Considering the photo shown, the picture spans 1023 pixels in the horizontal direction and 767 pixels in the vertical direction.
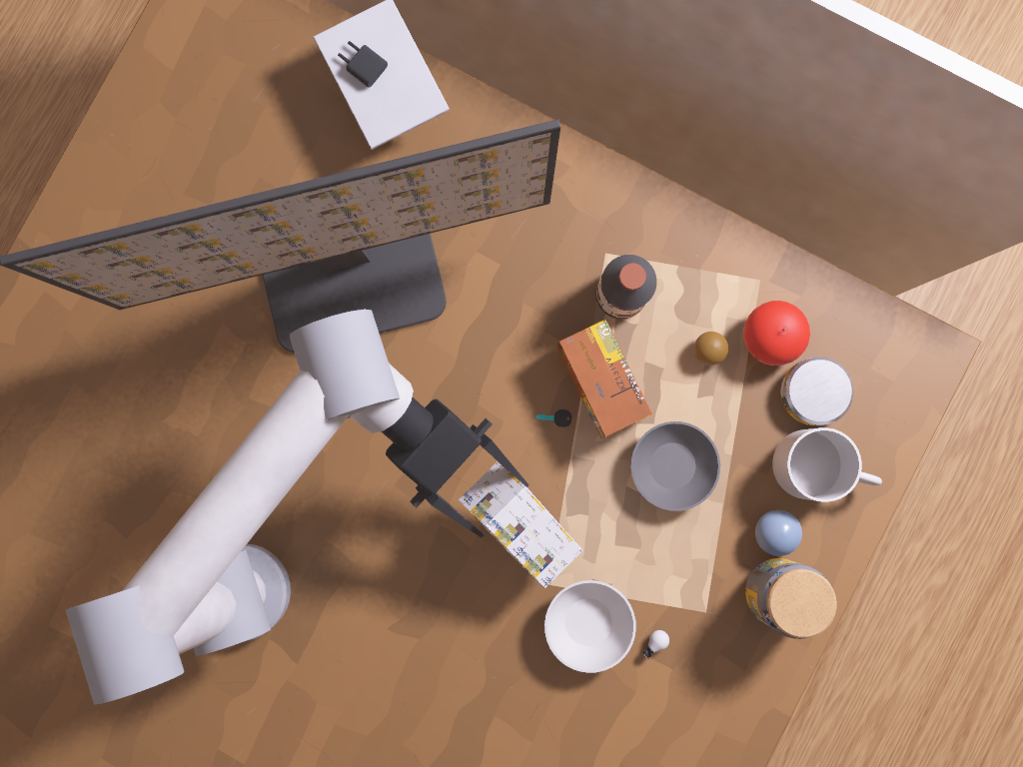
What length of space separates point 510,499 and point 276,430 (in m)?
0.294

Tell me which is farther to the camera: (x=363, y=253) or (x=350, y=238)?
(x=363, y=253)

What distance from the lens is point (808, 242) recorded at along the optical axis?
2.055 m

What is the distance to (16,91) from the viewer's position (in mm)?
2420

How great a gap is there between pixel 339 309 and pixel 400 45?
1.095 feet

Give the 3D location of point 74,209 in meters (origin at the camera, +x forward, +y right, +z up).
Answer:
(1.509, -0.561, 0.224)

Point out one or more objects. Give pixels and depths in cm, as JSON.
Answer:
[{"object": "key", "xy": [557, 417], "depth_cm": 148.7}, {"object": "can", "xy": [817, 390], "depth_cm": 145.7}]

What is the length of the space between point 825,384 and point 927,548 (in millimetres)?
1056

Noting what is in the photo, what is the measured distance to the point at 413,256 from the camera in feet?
4.901

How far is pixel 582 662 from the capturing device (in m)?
1.448

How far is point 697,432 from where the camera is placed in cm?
146.1

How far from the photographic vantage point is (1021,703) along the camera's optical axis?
2.337 meters

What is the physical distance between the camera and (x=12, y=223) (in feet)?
7.882

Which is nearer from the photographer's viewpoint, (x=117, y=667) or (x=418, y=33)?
(x=117, y=667)

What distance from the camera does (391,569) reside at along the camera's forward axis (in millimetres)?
1479

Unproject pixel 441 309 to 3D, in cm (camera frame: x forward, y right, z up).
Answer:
(149.0, -8.9, 9.4)

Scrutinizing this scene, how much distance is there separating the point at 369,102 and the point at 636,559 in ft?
2.153

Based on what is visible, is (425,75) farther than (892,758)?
No
